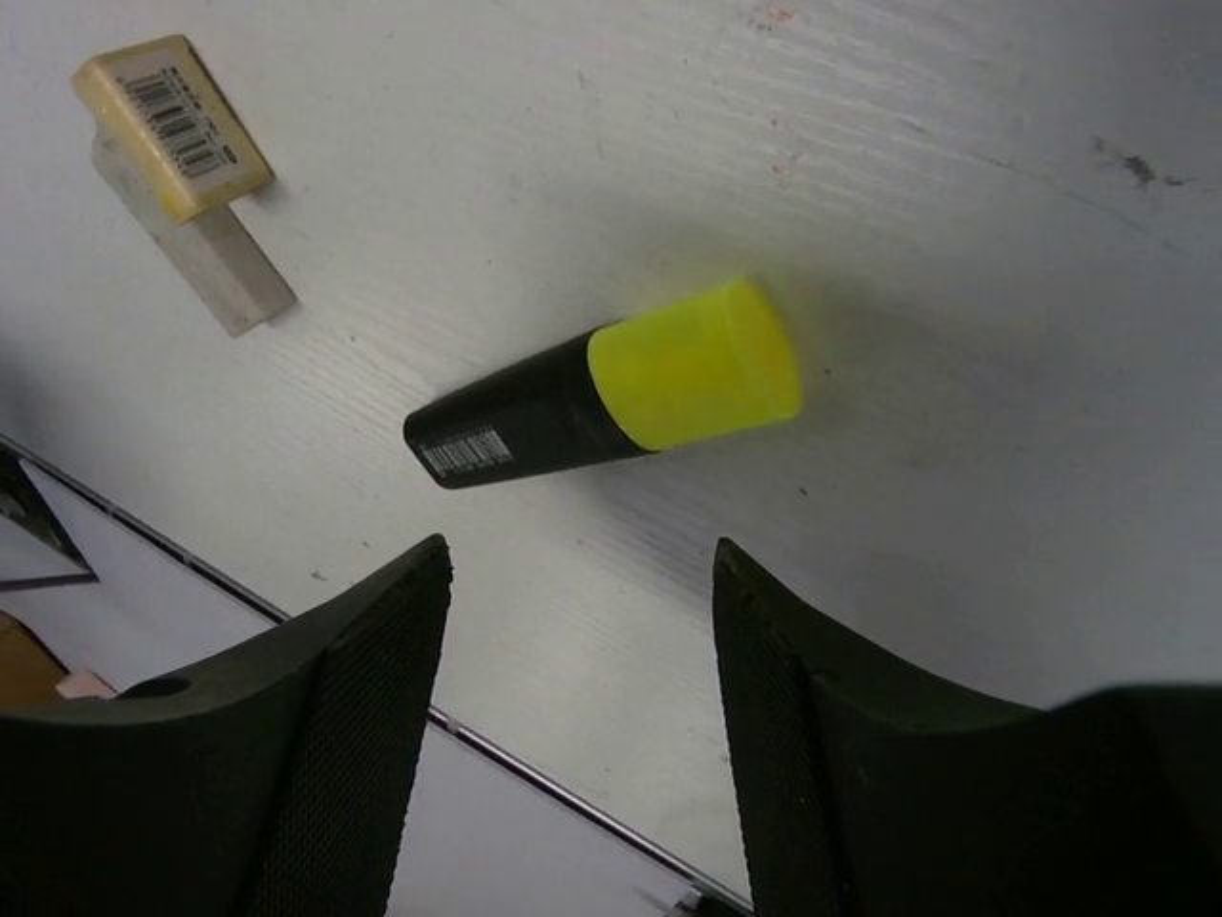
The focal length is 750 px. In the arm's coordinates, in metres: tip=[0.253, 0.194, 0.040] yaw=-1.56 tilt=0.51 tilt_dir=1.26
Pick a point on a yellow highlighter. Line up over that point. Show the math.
Yellow highlighter: at (602, 392)
Where the gripper would land: (648, 463)
Gap right in the image ~ -0.003 m
Gap up in the image ~ 0.029 m
Image right, in the arm's axes = (cos(yaw), sin(yaw)) = (cos(-1.56), sin(-1.56)) = (0.011, -1.000)
Image up, in the arm's axes = (-sin(yaw), cos(yaw)) = (1.000, 0.011)
Move = gap right * image right + gap up * image up = -0.003 * (0.011, -1.000) + 0.029 * (1.000, 0.011) = (0.029, 0.003) m
Goal = tip + move = (0.253, 0.194) + (0.029, 0.003) = (0.282, 0.197) m
Length of the move = sqrt(0.029**2 + 0.003**2) = 0.029 m
Lined up to begin with (within 0.02 m)? 0.029 >= 0.02, so no
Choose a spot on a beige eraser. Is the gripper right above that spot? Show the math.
Beige eraser: at (172, 125)
Where the gripper would land: (648, 463)
Gap right in the image ~ -0.104 m
Gap up in the image ~ 0.062 m
Image right, in the arm's axes = (cos(yaw), sin(yaw)) = (cos(-1.56), sin(-1.56)) = (0.011, -1.000)
Image up, in the arm's axes = (-sin(yaw), cos(yaw)) = (1.000, 0.011)
Move = gap right * image right + gap up * image up = -0.104 * (0.011, -1.000) + 0.062 * (1.000, 0.011) = (0.061, 0.105) m
Goal = tip + move = (0.253, 0.194) + (0.061, 0.105) = (0.314, 0.299) m
Length of the move = sqrt(0.061**2 + 0.105**2) = 0.121 m
Lined up (within 0.02 m)? 0.121 >= 0.02, so no
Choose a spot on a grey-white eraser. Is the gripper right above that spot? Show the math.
Grey-white eraser: at (201, 249)
Where the gripper would land: (648, 463)
Gap right in the image ~ -0.117 m
Gap up in the image ~ 0.030 m
Image right, in the arm's axes = (cos(yaw), sin(yaw)) = (cos(-1.56), sin(-1.56)) = (0.011, -1.000)
Image up, in the arm's axes = (-sin(yaw), cos(yaw)) = (1.000, 0.011)
Move = gap right * image right + gap up * image up = -0.117 * (0.011, -1.000) + 0.030 * (1.000, 0.011) = (0.029, 0.117) m
Goal = tip + move = (0.253, 0.194) + (0.029, 0.117) = (0.282, 0.311) m
Length of the move = sqrt(0.029**2 + 0.117**2) = 0.121 m
Lined up (within 0.02 m)? 0.121 >= 0.02, so no
